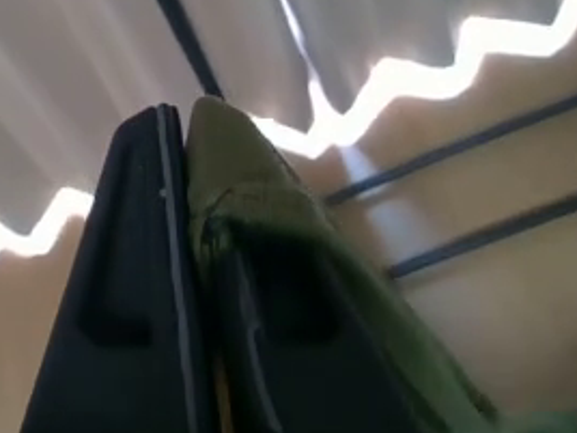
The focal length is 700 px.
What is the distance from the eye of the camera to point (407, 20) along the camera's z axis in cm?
123.4

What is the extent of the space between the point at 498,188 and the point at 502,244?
0.10 metres

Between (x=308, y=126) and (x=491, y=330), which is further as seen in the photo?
(x=308, y=126)

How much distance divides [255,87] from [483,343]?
54.3 cm

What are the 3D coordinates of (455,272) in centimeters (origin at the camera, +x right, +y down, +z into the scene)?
(24.4, 8.2, 118.1)

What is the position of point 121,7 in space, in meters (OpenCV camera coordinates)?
(-0.243, -0.307, 1.003)

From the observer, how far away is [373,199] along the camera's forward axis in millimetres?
1269

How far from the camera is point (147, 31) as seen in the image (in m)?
1.07

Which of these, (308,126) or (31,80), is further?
(308,126)

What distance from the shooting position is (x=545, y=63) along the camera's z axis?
1314mm

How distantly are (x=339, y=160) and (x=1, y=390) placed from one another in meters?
0.76

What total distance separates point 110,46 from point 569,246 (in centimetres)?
74.7

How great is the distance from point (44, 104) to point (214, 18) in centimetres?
31.2

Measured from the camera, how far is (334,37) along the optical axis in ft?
3.96

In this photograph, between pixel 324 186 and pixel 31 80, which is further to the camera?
pixel 324 186

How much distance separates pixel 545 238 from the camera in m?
1.17

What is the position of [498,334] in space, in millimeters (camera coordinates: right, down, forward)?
(288, 166, 1125)

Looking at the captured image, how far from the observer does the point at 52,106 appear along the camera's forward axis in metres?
1.13

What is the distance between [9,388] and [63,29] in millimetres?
680

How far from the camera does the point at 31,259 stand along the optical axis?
4.555 ft

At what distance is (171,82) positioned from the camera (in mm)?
1164
